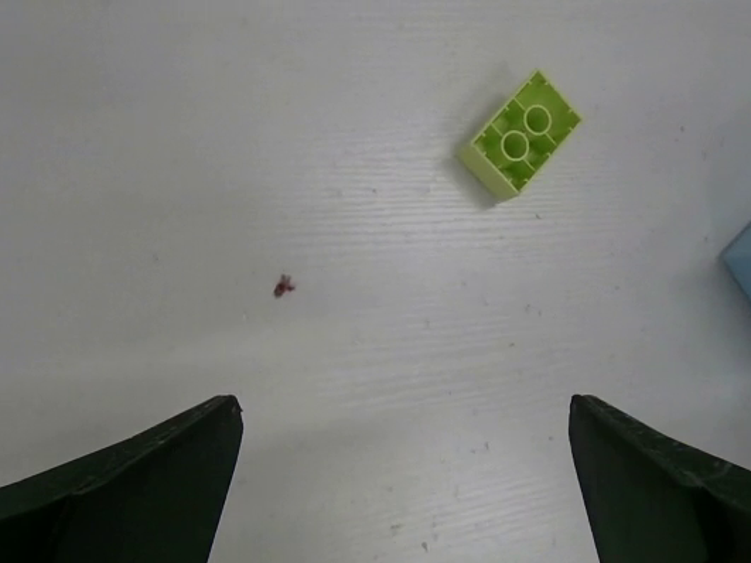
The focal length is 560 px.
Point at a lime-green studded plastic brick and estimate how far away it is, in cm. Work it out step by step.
Location: (533, 123)
Edge pixels: (481, 180), (561, 96)
Apparent size = sqrt((561 - 481)^2 + (180 - 96)^2) = 116 px
True size ≈ 5.0 cm
Distance = focal length * true size / apparent size = 560 * 5.0 / 116 = 24.1 cm
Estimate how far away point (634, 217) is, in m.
0.284
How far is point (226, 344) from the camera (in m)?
0.239
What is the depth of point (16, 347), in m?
0.219
